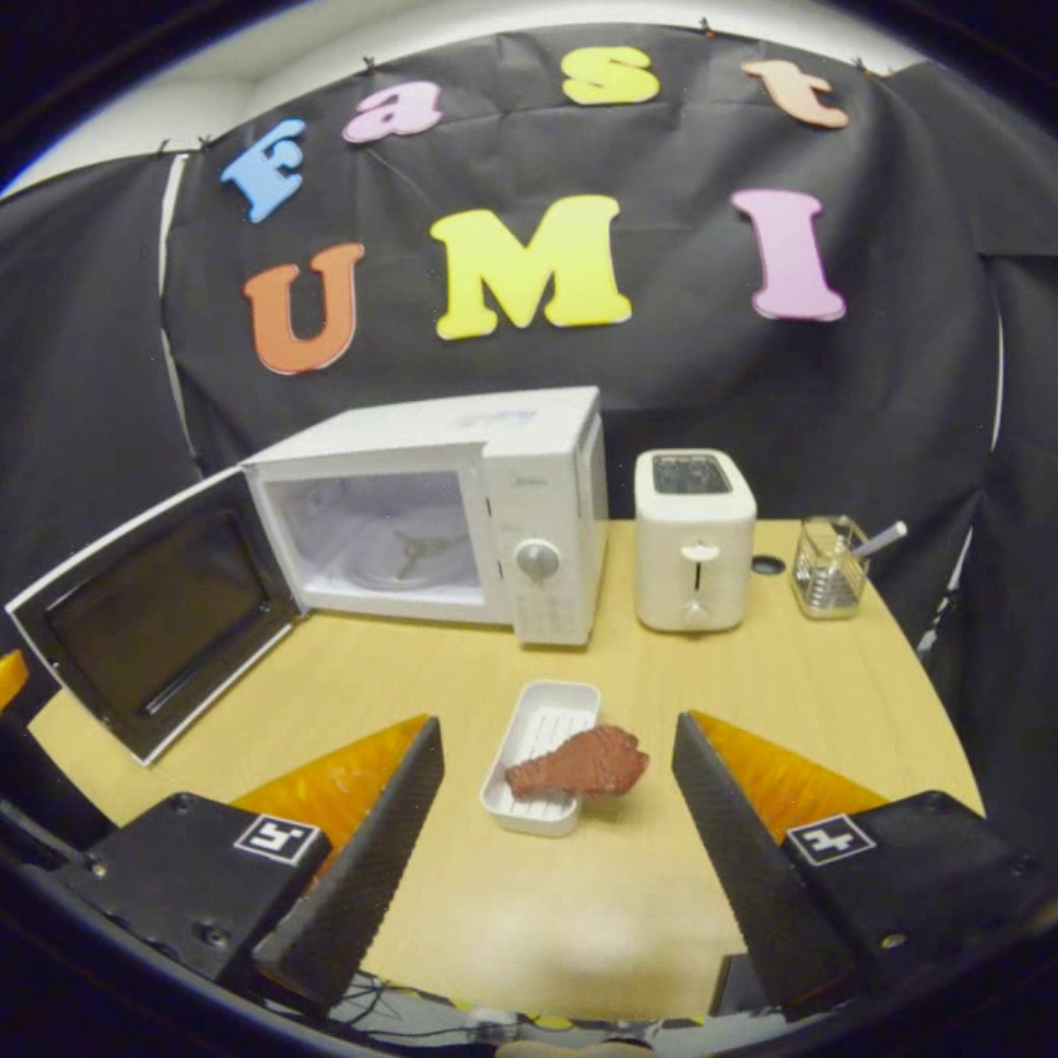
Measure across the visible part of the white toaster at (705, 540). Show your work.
Actual size ≈ 12.3 cm
Opposite edges: (635, 540), (753, 540)
Size in pixels = 753 − 635 = 118 px
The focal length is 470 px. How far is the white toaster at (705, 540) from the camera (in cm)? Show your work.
Distance from the camera = focal length × actual size ÷ size in pixels = 470 × 12.3 ÷ 118 = 49.0 cm
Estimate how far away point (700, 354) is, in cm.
71.4
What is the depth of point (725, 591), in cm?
47.3
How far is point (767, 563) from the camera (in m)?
0.608
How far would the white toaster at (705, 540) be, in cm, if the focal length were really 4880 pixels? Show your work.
Distance from the camera = focal length × actual size ÷ size in pixels = 4880 × 12.3 ÷ 118 = 508.7 cm
